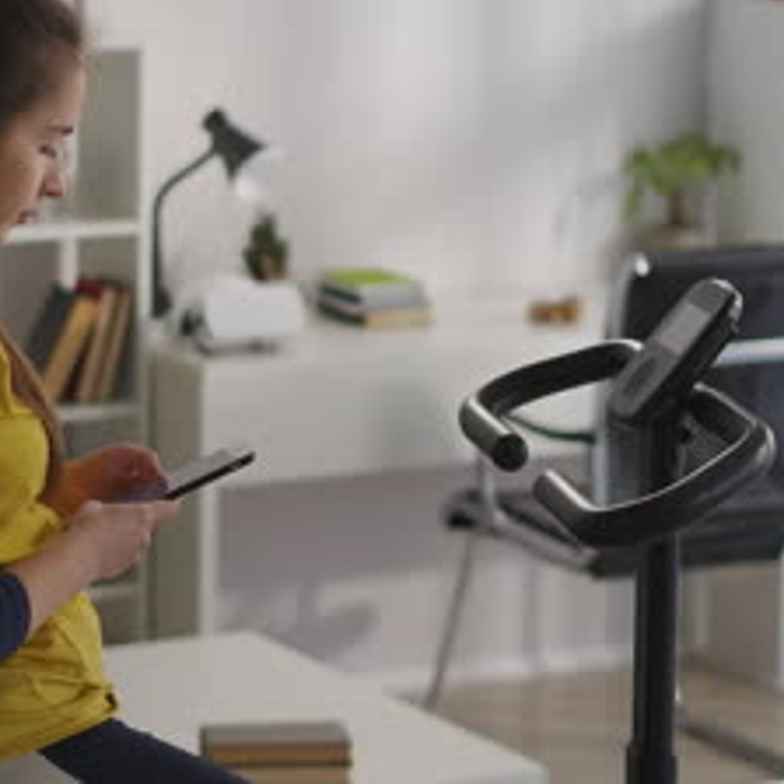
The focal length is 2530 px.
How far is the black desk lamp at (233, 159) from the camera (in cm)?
452.1
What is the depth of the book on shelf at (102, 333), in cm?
451.6
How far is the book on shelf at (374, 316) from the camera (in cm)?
477.7
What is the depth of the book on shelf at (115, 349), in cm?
453.5
